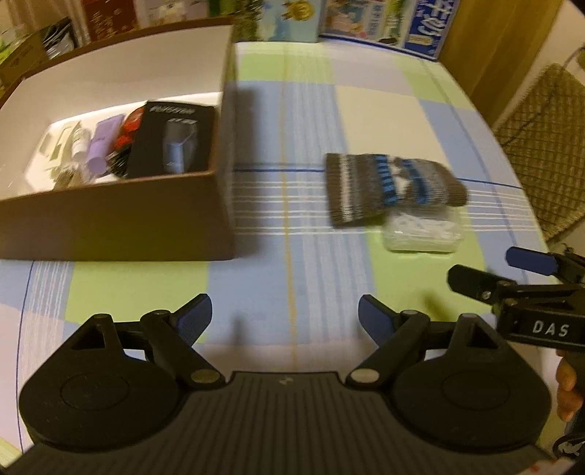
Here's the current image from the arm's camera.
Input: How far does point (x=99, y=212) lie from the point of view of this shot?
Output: 14.2 centimeters
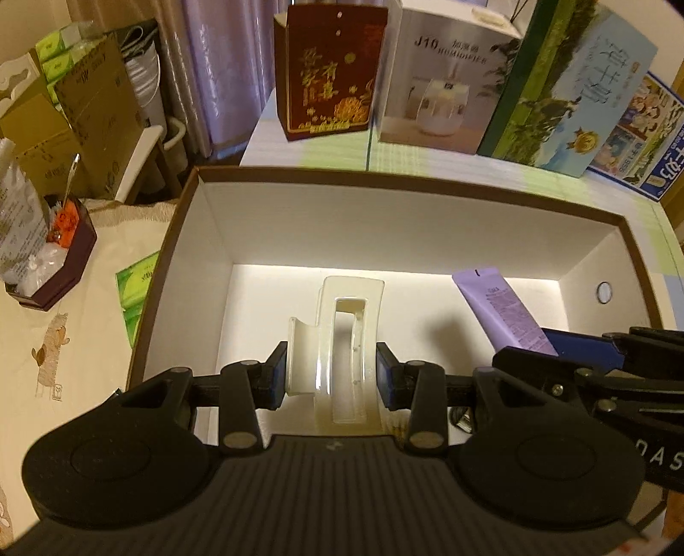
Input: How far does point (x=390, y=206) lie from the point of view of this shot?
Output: 19.9 centimeters
